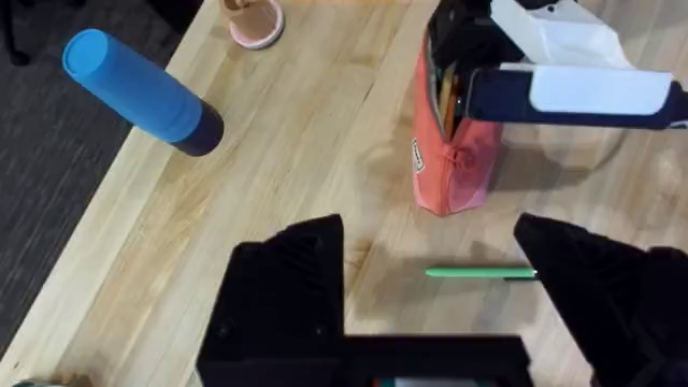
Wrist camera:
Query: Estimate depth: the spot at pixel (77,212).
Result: 163.9 centimetres
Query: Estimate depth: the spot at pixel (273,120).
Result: 54.2 centimetres
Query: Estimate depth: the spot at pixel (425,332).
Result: 43.6 centimetres
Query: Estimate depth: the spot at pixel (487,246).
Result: 44.4 centimetres
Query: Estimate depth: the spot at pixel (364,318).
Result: 45.5 centimetres
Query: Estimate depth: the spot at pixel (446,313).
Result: 43.7 centimetres
